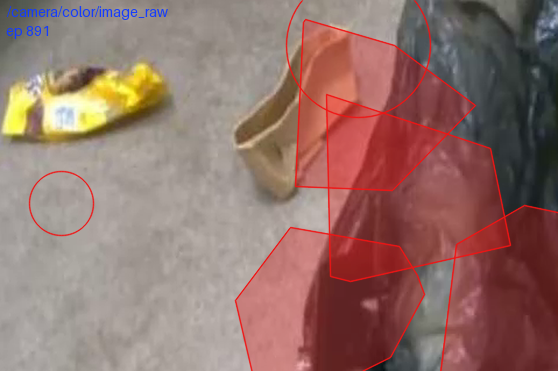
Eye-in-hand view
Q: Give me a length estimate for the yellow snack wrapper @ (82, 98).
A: About 0.189m, I think.
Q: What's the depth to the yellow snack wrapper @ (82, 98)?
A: Maybe 0.664m.
